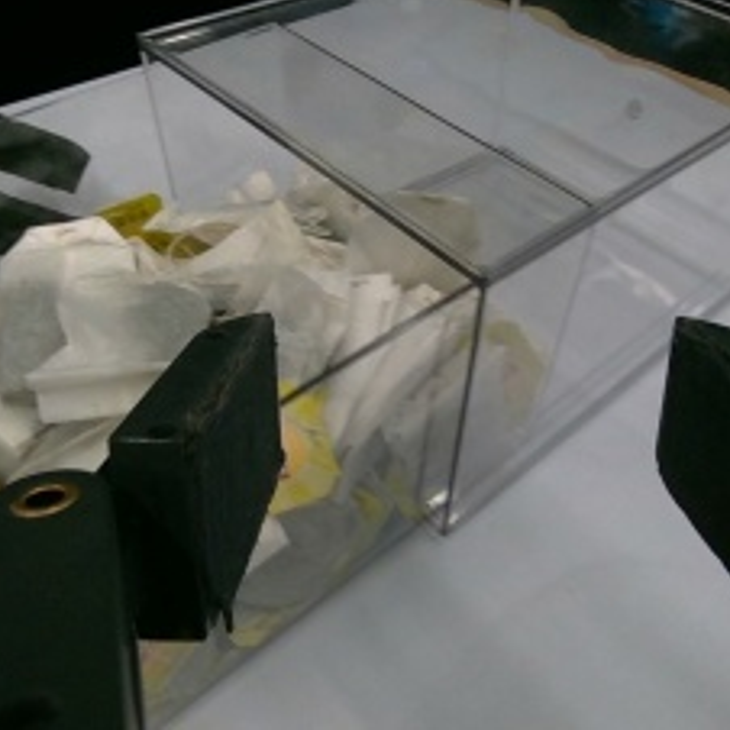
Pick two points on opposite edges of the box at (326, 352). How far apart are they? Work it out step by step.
Actual size ≈ 17.7 cm
Edges: (187, 22), (403, 534)
Apparent size = √((403 - 187)² + (534 - 22)²) = 556 px
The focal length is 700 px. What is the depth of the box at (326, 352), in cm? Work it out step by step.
Depth = focal length · actual size / apparent size = 700 · 17.7 / 556 = 22.3 cm
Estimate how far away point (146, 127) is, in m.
0.24
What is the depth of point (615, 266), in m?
0.20
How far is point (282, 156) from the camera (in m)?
0.21
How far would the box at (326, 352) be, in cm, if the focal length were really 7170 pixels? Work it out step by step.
Depth = focal length · actual size / apparent size = 7170 · 17.7 / 556 = 228.3 cm
